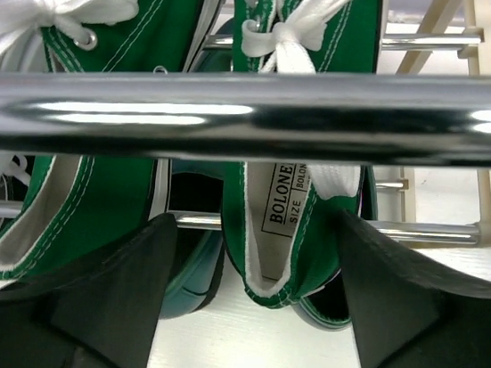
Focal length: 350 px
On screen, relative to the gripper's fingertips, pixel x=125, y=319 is lower.
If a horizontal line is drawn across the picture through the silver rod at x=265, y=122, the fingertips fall below it.
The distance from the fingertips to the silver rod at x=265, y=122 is 3.1 in.
